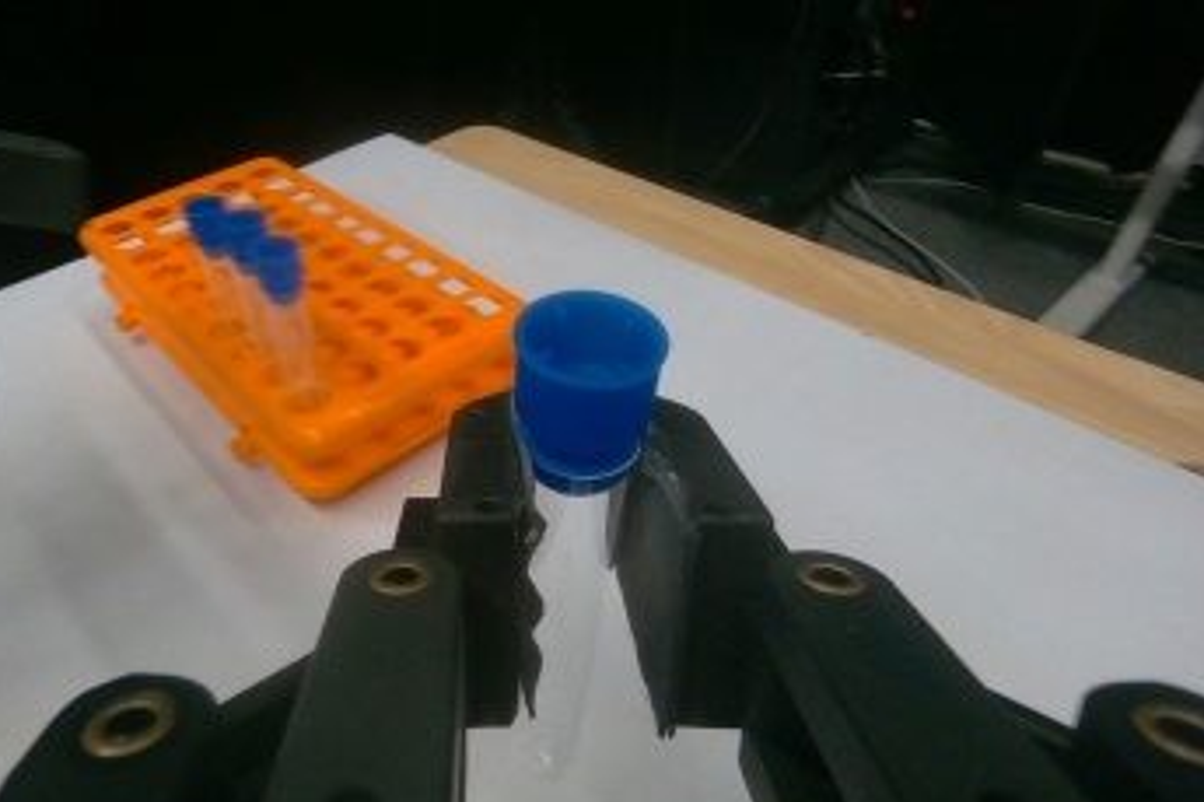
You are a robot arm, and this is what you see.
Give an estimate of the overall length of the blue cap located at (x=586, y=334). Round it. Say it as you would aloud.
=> Two centimetres
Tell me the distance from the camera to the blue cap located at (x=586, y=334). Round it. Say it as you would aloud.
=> Seven centimetres
